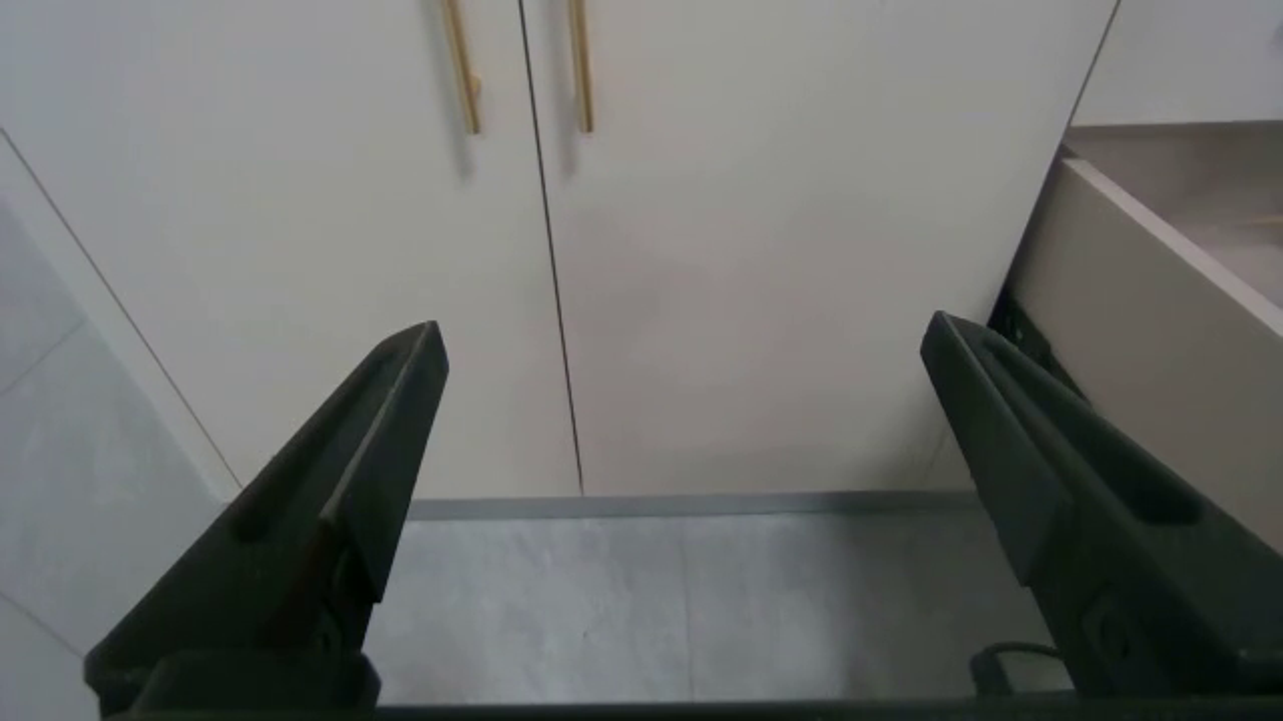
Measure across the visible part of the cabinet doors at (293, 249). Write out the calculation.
Real span ≈ 38.5 cm
Endpoints: (85, 249), (548, 249)
Span in pixels = 548 - 85 = 463 px
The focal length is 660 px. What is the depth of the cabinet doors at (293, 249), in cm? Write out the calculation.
Distance from the camera = focal length × real span / span in pixels = 660 × 38.5 / 463 = 54.9 cm
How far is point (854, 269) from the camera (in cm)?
56.8
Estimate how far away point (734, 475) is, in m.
0.74
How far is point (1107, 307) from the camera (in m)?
0.48
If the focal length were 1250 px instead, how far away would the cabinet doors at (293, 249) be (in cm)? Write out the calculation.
Distance from the camera = focal length × real span / span in pixels = 1250 × 38.5 / 463 = 103.9 cm
